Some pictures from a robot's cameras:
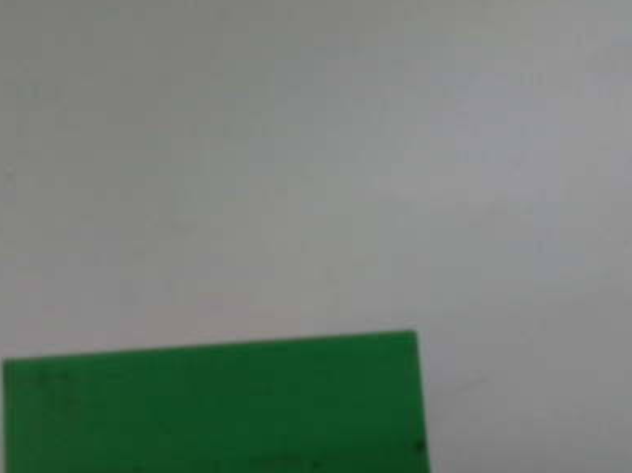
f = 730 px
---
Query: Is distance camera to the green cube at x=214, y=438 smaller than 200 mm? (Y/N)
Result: Y
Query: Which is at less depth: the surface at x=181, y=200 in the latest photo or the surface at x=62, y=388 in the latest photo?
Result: surface at x=62, y=388 in the latest photo
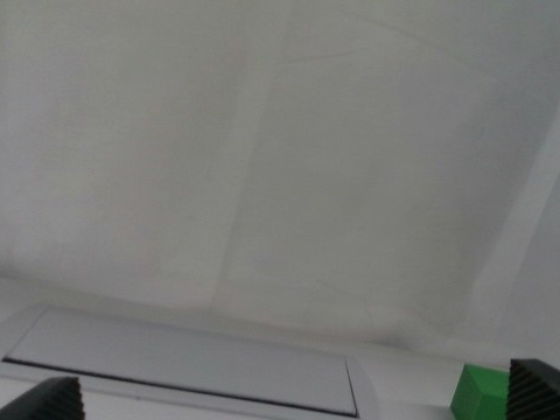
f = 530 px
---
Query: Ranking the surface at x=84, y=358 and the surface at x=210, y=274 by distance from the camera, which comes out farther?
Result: surface at x=210, y=274
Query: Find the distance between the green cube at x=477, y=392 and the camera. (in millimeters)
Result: 446
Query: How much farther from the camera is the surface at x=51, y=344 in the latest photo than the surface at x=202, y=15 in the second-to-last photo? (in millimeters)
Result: 288
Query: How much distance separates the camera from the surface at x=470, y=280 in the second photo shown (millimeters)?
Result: 574
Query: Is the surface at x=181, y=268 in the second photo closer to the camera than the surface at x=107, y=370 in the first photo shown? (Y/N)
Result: N
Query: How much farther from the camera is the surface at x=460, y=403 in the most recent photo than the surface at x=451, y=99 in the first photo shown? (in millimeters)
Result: 302
